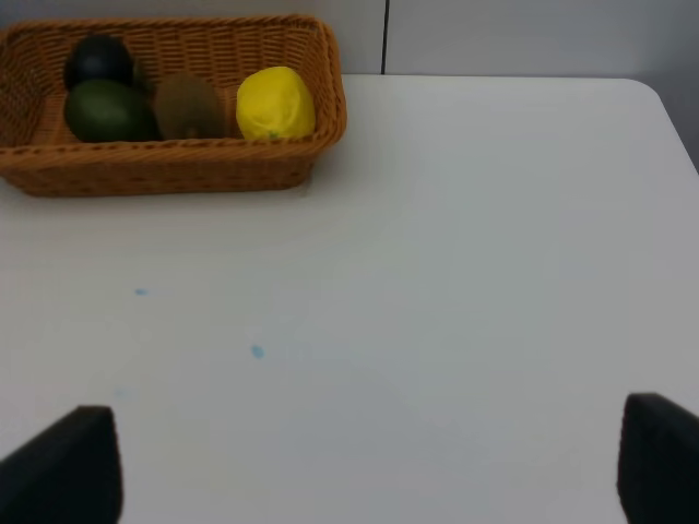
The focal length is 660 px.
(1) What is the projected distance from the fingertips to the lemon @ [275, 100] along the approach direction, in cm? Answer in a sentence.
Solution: The along-axis distance from the fingertips to the lemon @ [275, 100] works out to 37.4cm.
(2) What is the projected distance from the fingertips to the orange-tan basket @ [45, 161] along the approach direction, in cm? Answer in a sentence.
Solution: The along-axis distance from the fingertips to the orange-tan basket @ [45, 161] works out to 31.5cm.
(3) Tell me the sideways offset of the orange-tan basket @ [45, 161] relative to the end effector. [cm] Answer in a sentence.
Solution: The lateral move that lines the hand up with the orange-tan basket @ [45, 161] is 19.5cm to the left.
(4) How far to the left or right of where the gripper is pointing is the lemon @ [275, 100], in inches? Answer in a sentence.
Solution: To line the gripper up with the lemon @ [275, 100], it needs to move 2.1in to the left.
